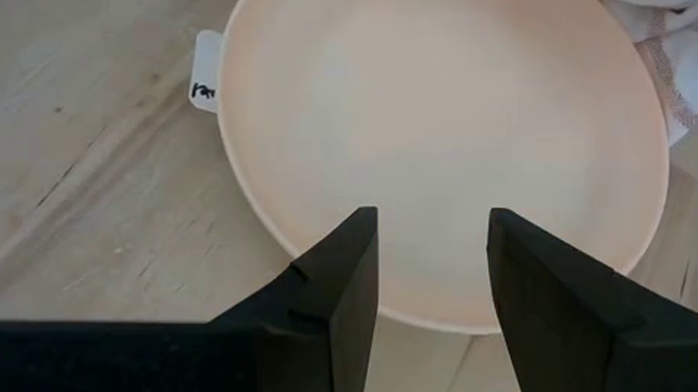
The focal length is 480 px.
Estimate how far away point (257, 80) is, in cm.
20.0
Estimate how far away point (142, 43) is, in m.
0.220
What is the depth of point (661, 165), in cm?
20.8
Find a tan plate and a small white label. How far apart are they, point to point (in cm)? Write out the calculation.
Tan plate: pixel (437, 93), depth ~ 22.7 cm
Small white label: pixel (204, 74), depth ~ 22.0 cm
Difference in the image plane ~ 10.9 cm
Depth difference = 22.7 - 22.0 = 0.7 cm
Straight-line distance = sqrt(difference in the image plane**2 + depth difference**2) = sqrt(10.9**2 + 0.7**2) = 10.9 cm
